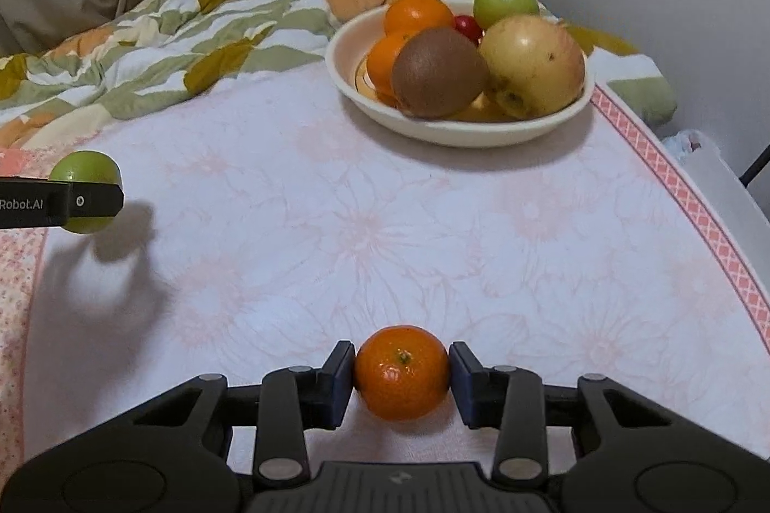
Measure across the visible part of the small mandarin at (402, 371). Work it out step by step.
True size ≈ 3.2 cm
Opposite edges: (402, 325), (402, 421)
Apparent size = 421 − 325 = 96 px
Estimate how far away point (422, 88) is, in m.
0.214
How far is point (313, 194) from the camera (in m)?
0.244
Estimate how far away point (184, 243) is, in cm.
22.8
